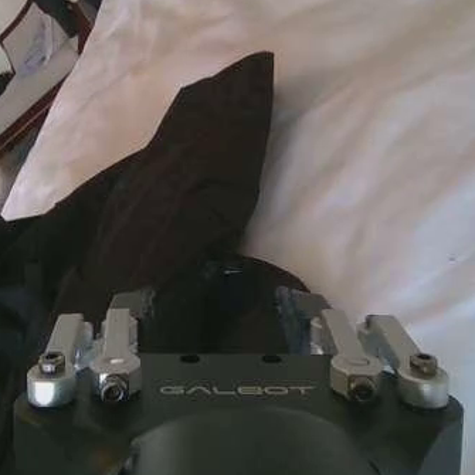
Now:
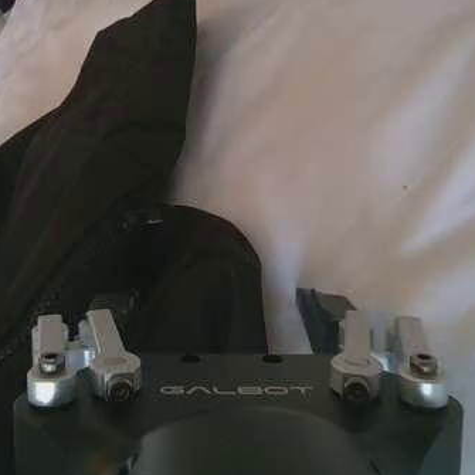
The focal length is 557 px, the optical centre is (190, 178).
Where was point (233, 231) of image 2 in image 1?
[299, 286]
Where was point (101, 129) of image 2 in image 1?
[184, 182]
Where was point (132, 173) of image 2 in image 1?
[213, 225]
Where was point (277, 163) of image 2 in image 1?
[343, 228]
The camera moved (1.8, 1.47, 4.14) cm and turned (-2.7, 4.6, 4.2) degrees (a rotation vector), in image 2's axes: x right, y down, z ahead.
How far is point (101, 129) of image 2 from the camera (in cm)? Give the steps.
Same point in image 1: (184, 182)
Lens distortion: small
Without the rotation = (184, 182) rotated by (2.7, -4.6, -4.2) degrees = (138, 158)
Shift in x = 138 − 101 = 37 px
Pixels from centre = 138 − 190 = -52 px
Depth = (focal length × move right − pixels from centre × move ahead) ÷ shift = (557 × 1.8 − (-52) × 4.14) ÷ 37 = (1002.6 − (-215.28)) ÷ 37 = 1217.88 ÷ 37 = 32.9 cm
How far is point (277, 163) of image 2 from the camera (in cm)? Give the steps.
Same point in image 1: (343, 228)
Lens distortion: small
Without the rotation = (343, 228) rotated by (2.7, -4.6, -4.2) degrees = (298, 191)
Shift in y = 191 − 163 = 28 px
Pixels from centre = 191 − 178 = 13 px
Depth = (focal length × move down − pixels from centre × move ahead) ÷ shift = (557 × 1.47 − 13 × 4.14) ÷ 28 = (818.79 − 53.82) ÷ 28 = 764.97 ÷ 28 = 27.3 cm
